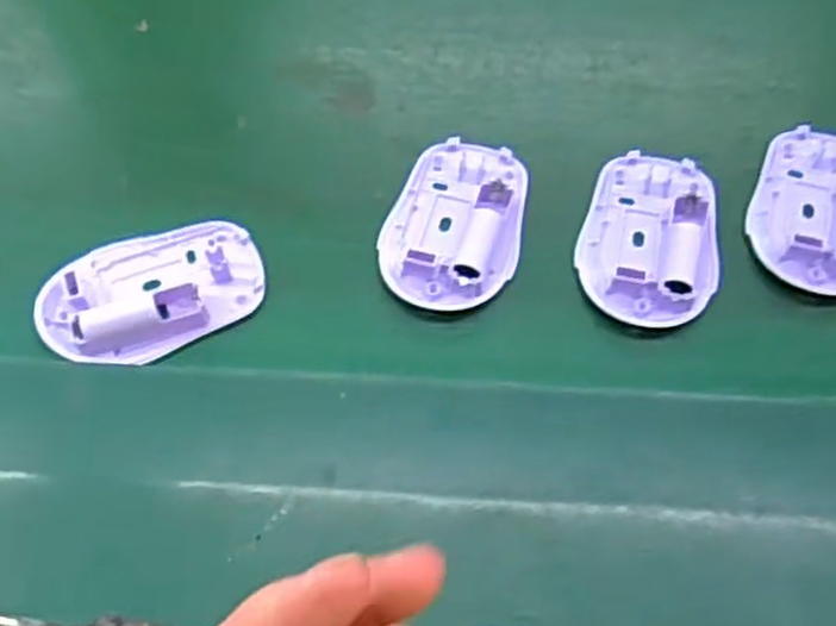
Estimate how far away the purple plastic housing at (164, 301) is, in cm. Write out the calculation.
Edges: (38, 334), (262, 259)
True span ≈ 10.5 cm
Span in pixels = √((262 − 38)² + (334 − 259)²) = 236 px
Focal length ≈ 890 px
Depth = focal length × true span / span in pixels = 890 × 10.5 / 236 = 39.6 cm
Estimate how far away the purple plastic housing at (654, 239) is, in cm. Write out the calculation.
Edges: (641, 152), (642, 328)
True span ≈ 8.1 cm
Span in pixels = √((642 − 641)² + (328 − 152)²) = 176 px
Depth = focal length × true span / span in pixels = 890 × 8.1 / 176 = 41.0 cm
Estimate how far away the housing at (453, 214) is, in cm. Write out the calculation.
Edges: (451, 136), (451, 312)
True span ≈ 8.1 cm
Span in pixels = 312 − 136 = 176 px
Depth = focal length × true span / span in pixels = 890 × 8.1 / 176 = 41.0 cm
